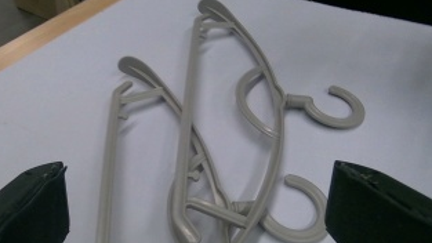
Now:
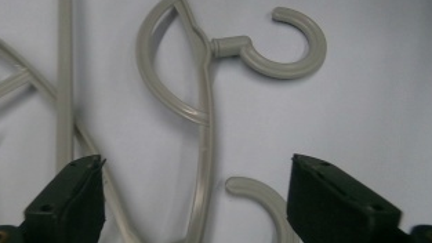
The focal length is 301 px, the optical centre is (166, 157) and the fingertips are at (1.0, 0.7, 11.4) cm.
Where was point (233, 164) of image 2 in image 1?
[292, 169]
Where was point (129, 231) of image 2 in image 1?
[217, 187]
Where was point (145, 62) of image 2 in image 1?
[241, 98]
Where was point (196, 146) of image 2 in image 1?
[269, 152]
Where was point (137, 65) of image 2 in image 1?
[235, 98]
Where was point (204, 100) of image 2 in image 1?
[278, 125]
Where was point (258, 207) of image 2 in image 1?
[305, 197]
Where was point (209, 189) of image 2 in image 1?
[274, 179]
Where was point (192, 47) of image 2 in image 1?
[272, 96]
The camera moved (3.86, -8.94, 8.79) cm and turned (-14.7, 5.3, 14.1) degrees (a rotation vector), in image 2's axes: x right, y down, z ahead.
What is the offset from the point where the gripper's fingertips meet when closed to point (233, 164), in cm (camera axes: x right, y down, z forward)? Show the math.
Match in image 1: (292, 169)
Lens distortion: small
With the camera's turn undone = (292, 169) rotated by (14.7, -5.3, -14.1) degrees = (254, 64)
Shift in y = 64 - 164 = -100 px
Pixels from centre = 64 - 157 = -93 px
Depth = (focal length * move down - pixels from centre * move ahead) / shift = (301 * (-8.94) - (-93) * 8.79) / (-100) = (-2690.94 - (-817.47)) / (-100) = -1873.47 / (-100) = 18.7 cm
Right of the camera = (x - centre x) * depth / focal length = (233 - 166) * 18.7 / 301 = 4.2 cm
Down from the camera = (y - centre y) * depth / focal length = (164 - 157) * 18.7 / 301 = 0.4 cm
Offset = (right, down, depth) - fingertips = (4.2, 0.4, 18.7) - (1.0, 0.7, 11.4) = (3.2, -0.3, 7.3) cm
Would the fingertips close on that exact spot? no
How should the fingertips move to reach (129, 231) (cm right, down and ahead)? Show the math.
Match in image 1: (217, 187)
Lens distortion: small
With the camera's turn undone = (217, 187) rotated by (14.7, -5.3, -14.1) degrees = (186, 100)
Shift in y = 100 - 231 = -131 px
Pixels from centre = 100 - 157 = -57 px
Depth = (focal length * move down - pixels from centre * move ahead) / shift = (301 * (-8.94) - (-57) * 8.79) / (-131) = (-2690.94 - (-501.03)) / (-131) = -2189.91 / (-131) = 16.7 cm
Right of the camera = (x - centre x) * depth / focal length = (129 - 166) * 16.7 / 301 = -2.1 cm
Down from the camera = (y - centre y) * depth / focal length = (231 - 157) * 16.7 / 301 = 4.1 cm
Offset = (right, down, depth) - fingertips = (-2.1, 4.1, 16.7) - (1.0, 0.7, 11.4) = (-3.1, 3.4, 5.3) cm
Would the fingertips close on that exact spot? no
